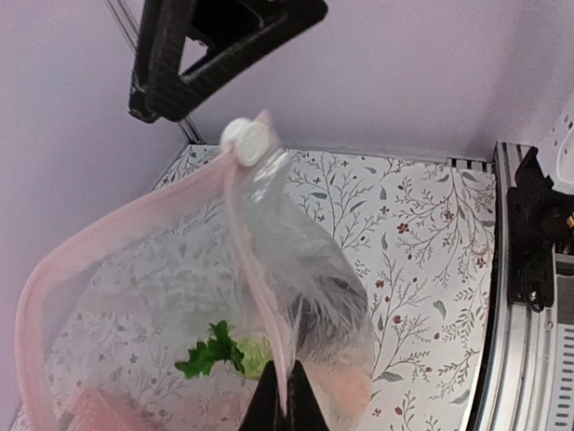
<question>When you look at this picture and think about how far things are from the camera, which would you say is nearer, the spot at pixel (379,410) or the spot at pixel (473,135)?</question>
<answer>The spot at pixel (379,410).</answer>
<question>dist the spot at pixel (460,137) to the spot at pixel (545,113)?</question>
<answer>17.4 cm.</answer>
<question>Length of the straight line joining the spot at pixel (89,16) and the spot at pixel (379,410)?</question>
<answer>85.4 cm.</answer>
